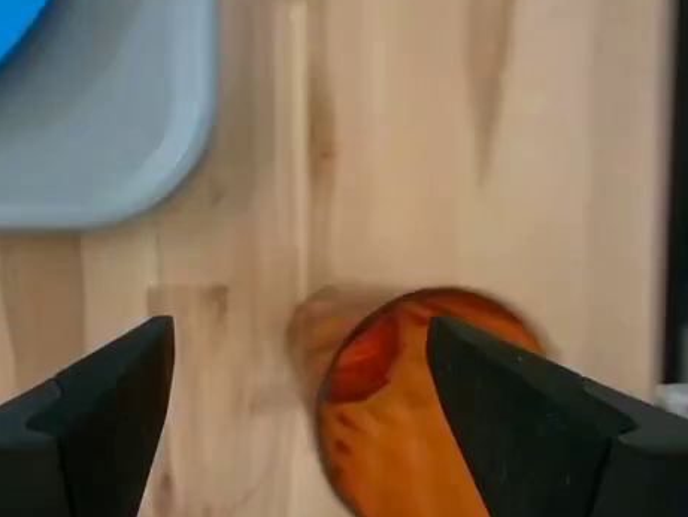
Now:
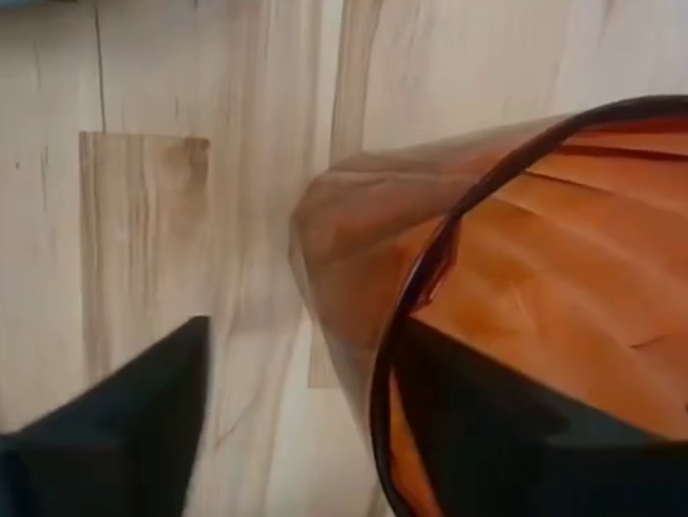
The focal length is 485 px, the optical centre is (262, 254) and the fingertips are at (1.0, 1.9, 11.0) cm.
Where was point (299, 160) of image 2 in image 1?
[288, 292]
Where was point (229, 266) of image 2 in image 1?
[246, 369]
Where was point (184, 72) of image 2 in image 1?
[209, 246]
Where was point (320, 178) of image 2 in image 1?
[302, 304]
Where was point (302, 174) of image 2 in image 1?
[291, 300]
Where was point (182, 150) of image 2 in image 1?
[212, 293]
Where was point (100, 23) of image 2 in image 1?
[158, 224]
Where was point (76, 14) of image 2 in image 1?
[144, 220]
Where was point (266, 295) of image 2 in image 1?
[273, 385]
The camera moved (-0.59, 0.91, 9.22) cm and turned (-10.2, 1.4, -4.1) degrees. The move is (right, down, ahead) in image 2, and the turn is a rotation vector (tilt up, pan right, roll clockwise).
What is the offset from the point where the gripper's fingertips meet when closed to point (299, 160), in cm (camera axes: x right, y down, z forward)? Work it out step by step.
Same point in image 1: (288, 292)
Lens distortion: small
Corrected for the turn = (288, 292) rotated by (10.2, -1.4, 4.1) degrees = (276, 207)
Disparity in y = 207 - 160 = 47 px
Pixels from centre = 207 - 254 = -47 px
Depth = (focal length * move down - pixels from centre * move ahead) / disparity = (485 * 0.91 - (-47) * 9.22) / 47 = (441.35 - (-433.34)) / 47 = 874.69 / 47 = 18.6 cm
Right of the camera = (x - centre x) * depth / focal length = (299 - 262) * 18.6 / 485 = 1.4 cm
Down from the camera = (y - centre y) * depth / focal length = (160 - 254) * 18.6 / 485 = -3.6 cm
From the fingertips = (right, down, depth) - fingertips = (1.4, -3.6, 18.6) - (1.0, 1.9, 11.0) = (0.4, -5.5, 7.6) cm
Would closing now pinch that exact spot? no
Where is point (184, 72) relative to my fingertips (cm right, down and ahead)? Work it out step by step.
Same point in image 1: (209, 246)
Lens distortion: small
Corrected for the turn = (209, 246) rotated by (10.2, -1.4, 4.1) degrees = (200, 154)
Disparity in y = 154 - 72 = 82 px
Pixels from centre = 154 - 254 = -100 px
Depth = (focal length * move down - pixels from centre * move ahead) / disparity = (485 * 0.91 - (-100) * 9.22) / 82 = (441.35 - (-922)) / 82 = 1363.35 / 82 = 16.6 cm
Right of the camera = (x - centre x) * depth / focal length = (184 - 262) * 16.6 / 485 = -2.7 cm
Down from the camera = (y - centre y) * depth / focal length = (72 - 254) * 16.6 / 485 = -6.2 cm
From the fingertips = (right, down, depth) - fingertips = (-2.7, -6.2, 16.6) - (1.0, 1.9, 11.0) = (-3.7, -8.1, 5.6) cm
Would closing now pinch that exact spot? no
